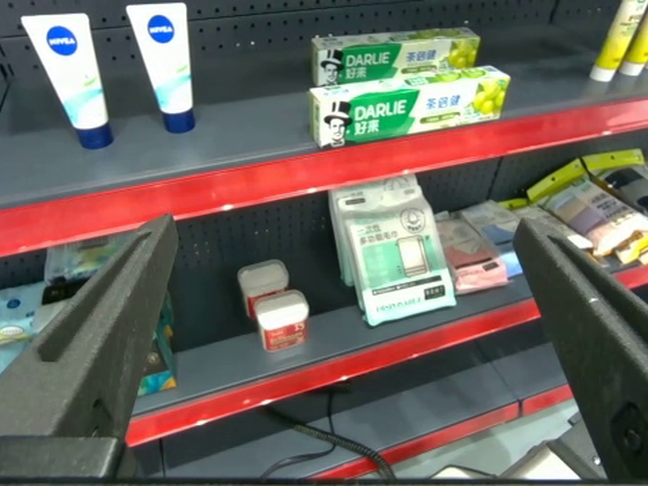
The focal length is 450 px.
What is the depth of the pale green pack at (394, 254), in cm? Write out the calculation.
True size ≈ 22.4 cm
Edge pixels: (380, 198), (411, 315)
Apparent size = √((411 - 380)² + (315 - 198)²) = 121 px
Depth = focal length · true size / apparent size = 450 · 22.4 / 121 = 83.3 cm
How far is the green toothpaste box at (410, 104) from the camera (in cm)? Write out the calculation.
True size ≈ 5.6 cm
Edge pixels: (407, 78), (414, 132)
Apparent size = √((414 - 407)² + (132 - 78)²) = 54 px
Depth = focal length · true size / apparent size = 450 · 5.6 / 54 = 46.7 cm
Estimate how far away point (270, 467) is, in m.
1.004
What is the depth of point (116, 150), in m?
0.467
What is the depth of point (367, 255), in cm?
81.2
